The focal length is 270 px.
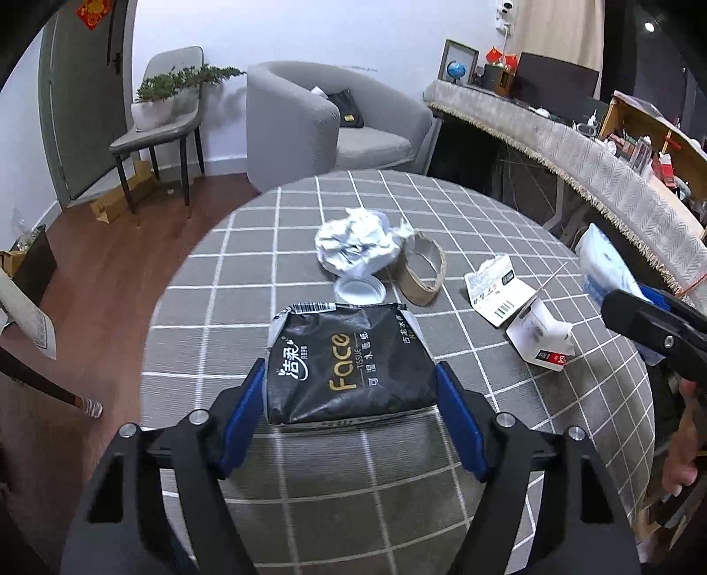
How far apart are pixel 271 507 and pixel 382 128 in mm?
1354

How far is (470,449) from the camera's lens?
0.07 m

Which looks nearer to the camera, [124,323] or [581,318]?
[581,318]

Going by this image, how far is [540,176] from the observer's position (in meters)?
1.11

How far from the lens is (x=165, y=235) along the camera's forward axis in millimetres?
971

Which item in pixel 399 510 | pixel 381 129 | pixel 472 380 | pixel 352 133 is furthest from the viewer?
pixel 381 129

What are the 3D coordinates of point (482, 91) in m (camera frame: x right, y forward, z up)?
(0.616, 0.900, 0.943)

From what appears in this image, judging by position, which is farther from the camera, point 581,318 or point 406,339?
point 581,318

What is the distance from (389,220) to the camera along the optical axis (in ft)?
0.82

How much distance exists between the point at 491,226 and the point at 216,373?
1.013 feet

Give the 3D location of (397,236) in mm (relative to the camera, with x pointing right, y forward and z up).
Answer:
(27, 158, 33)

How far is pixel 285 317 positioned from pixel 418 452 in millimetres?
94

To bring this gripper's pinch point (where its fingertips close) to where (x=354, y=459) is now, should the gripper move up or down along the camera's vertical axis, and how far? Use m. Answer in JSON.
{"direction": "down", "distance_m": 0.043}

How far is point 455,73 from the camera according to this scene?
109.7 centimetres

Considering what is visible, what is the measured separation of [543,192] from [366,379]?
1548 mm

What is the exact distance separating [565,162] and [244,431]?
1046mm

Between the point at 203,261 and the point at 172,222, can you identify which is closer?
the point at 203,261

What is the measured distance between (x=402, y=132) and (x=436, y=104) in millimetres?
452

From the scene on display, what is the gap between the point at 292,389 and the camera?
9.9 cm

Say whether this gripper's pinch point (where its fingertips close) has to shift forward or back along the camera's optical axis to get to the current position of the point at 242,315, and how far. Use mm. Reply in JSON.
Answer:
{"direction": "forward", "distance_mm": 25}

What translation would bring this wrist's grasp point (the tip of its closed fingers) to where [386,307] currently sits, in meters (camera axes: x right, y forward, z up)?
(0.018, 0.005, 0.028)

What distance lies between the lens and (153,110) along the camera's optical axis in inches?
28.71

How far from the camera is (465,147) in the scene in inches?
52.19

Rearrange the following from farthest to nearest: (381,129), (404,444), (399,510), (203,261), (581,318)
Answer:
1. (381,129)
2. (581,318)
3. (203,261)
4. (404,444)
5. (399,510)

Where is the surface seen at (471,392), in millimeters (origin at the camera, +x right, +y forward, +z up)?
(45, 89, -37)

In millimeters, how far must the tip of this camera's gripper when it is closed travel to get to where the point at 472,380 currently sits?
77

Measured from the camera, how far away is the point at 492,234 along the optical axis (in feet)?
0.89
